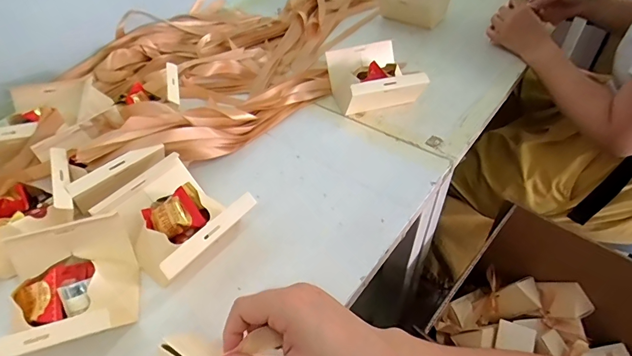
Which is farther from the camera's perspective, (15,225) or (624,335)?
(624,335)

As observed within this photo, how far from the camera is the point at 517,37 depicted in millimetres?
728

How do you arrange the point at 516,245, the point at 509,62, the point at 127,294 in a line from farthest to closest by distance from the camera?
the point at 516,245 > the point at 509,62 > the point at 127,294

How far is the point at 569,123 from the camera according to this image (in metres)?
0.735

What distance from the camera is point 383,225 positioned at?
50.9cm

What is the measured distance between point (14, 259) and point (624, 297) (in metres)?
0.992

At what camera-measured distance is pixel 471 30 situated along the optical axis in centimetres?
80.7

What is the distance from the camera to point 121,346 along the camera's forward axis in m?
0.409

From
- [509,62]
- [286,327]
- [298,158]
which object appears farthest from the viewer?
[509,62]

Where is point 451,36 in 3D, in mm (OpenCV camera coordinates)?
(286, -300, 828)

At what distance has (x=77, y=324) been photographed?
1.174 feet

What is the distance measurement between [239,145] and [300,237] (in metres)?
0.202

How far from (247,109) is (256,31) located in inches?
9.81

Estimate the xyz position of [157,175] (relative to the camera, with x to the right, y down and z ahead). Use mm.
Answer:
(-208, -3, 512)

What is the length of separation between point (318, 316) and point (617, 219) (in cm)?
71.4

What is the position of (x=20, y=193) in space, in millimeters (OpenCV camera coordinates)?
(-389, 20, 515)

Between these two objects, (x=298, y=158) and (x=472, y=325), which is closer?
(x=298, y=158)

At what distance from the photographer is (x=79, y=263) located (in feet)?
1.465

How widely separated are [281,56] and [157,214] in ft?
1.422

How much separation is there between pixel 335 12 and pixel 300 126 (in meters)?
0.429

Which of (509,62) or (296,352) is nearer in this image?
(296,352)

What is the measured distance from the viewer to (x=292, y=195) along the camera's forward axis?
55.1cm

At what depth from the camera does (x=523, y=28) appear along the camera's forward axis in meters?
0.710
